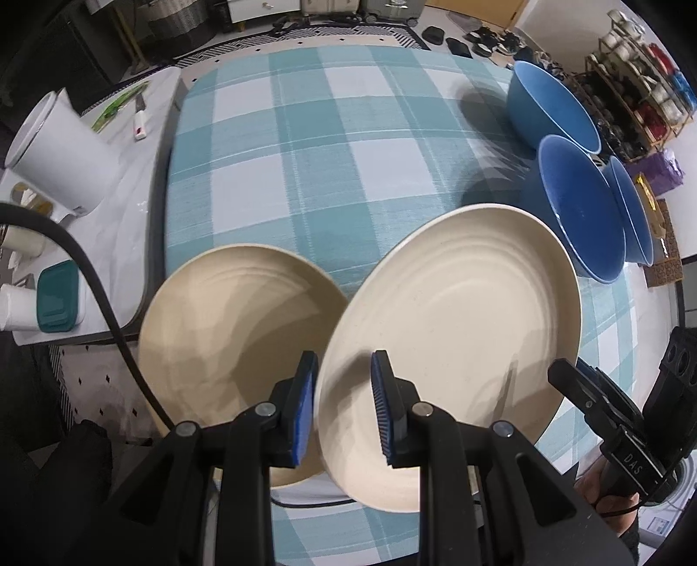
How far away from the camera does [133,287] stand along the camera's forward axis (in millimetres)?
288

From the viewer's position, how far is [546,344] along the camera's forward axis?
13.9 cm

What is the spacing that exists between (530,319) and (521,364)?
29 mm

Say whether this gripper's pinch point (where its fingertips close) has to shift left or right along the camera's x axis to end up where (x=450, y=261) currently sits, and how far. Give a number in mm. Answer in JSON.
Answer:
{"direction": "right", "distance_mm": 51}

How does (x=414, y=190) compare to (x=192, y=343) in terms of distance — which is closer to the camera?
(x=192, y=343)

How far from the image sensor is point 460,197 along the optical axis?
25.1 centimetres

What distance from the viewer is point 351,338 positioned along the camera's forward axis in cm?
11.0

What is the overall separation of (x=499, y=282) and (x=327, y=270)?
0.139 metres

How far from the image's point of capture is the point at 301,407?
3.17 inches

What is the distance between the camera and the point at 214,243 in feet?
0.728

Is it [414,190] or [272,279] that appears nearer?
[272,279]

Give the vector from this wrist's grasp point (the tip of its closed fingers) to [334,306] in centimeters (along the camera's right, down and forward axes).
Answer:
(-0.8, -2.1, 7.2)

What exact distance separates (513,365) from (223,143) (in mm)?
328

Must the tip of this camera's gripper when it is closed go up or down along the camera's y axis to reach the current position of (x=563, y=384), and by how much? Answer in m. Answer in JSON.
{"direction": "down", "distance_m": 0.025}

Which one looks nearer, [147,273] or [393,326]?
[393,326]

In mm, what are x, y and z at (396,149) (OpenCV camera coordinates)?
(53, -148, 253)

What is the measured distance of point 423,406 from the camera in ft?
0.253

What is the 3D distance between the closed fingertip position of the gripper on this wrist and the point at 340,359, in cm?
2.3

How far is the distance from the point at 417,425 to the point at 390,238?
18.8 cm

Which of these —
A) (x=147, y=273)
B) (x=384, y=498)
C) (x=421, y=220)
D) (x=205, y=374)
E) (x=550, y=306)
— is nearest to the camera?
(x=384, y=498)

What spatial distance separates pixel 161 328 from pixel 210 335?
0.045 meters

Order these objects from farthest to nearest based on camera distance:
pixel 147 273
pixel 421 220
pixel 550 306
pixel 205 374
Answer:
pixel 147 273 > pixel 421 220 > pixel 205 374 > pixel 550 306

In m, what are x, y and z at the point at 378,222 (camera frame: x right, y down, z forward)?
(0.030, -0.060, 0.238)

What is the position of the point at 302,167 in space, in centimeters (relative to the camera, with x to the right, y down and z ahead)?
(-4.2, -11.8, 24.0)

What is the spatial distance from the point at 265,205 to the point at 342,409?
0.629 ft

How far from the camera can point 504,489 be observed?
4.3 centimetres

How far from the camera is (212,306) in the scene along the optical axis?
20.5cm
